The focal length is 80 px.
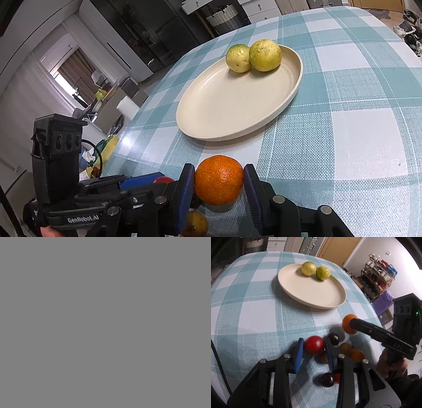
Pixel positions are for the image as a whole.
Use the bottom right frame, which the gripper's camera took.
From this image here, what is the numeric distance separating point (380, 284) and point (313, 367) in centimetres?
171.5

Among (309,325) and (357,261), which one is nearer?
(309,325)

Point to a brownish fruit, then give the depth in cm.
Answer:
(345, 349), 12.9 cm

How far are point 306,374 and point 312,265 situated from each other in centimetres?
26.8

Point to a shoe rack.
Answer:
(378, 275)

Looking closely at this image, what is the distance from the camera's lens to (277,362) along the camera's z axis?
64mm

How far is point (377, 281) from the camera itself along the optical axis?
107.2 cm

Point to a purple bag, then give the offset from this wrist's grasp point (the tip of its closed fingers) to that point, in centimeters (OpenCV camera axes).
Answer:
(382, 302), offset (120.9, -32.7, 91.1)

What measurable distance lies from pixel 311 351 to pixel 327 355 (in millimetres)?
29

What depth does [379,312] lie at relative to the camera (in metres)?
1.165

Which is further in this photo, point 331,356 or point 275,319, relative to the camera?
point 275,319

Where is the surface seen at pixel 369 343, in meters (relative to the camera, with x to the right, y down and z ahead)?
(0.163, 0.072, 0.196)

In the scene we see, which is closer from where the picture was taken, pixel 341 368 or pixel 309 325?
pixel 341 368

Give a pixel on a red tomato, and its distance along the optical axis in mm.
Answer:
(314, 347), 108 mm

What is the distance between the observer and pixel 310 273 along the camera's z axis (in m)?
0.215

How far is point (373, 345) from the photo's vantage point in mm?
201

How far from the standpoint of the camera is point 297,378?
0.322 feet

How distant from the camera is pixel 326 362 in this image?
0.116 meters

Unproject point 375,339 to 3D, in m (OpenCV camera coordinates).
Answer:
(0.098, 0.033, 0.101)

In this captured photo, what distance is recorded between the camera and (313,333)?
149 mm

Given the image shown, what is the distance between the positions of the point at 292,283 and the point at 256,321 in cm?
13.2

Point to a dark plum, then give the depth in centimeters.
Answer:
[334, 339], 13.5 centimeters
